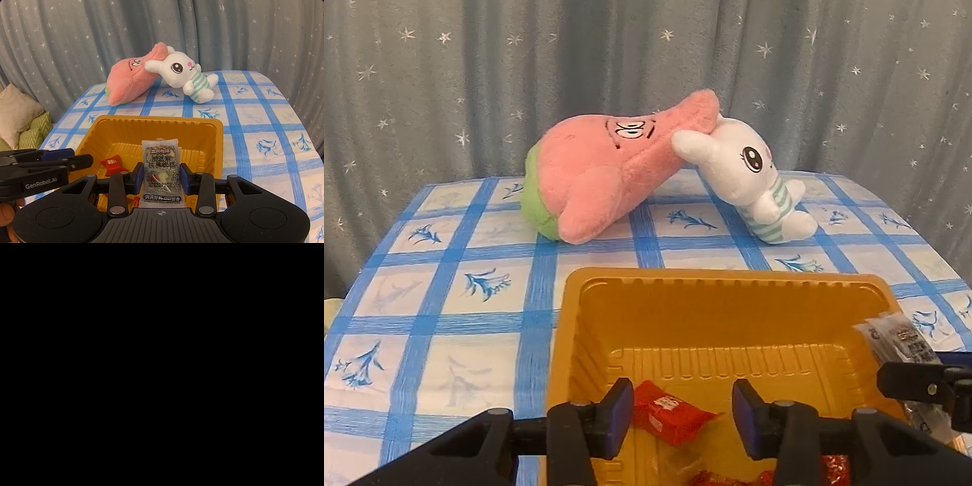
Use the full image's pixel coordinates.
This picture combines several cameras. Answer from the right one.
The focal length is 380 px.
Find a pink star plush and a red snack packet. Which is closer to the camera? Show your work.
Pink star plush: at (614, 172), depth ≈ 35.9 cm
Red snack packet: at (675, 416), depth ≈ 24.0 cm
Compare the depths: 24.0 < 35.9
Closer: red snack packet
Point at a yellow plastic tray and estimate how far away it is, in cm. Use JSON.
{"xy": [726, 283], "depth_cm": 28.7}
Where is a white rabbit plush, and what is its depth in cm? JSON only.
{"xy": [756, 177], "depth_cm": 37.5}
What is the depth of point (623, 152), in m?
0.372
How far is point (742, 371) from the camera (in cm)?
30.4
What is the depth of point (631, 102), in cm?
54.1
